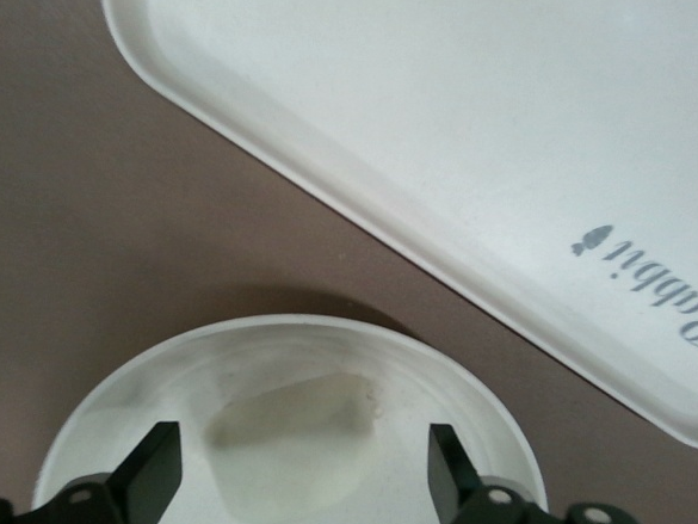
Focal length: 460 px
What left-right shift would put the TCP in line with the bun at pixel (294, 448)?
Left: 5 millimeters.
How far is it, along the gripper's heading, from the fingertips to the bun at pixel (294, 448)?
21 millimeters.
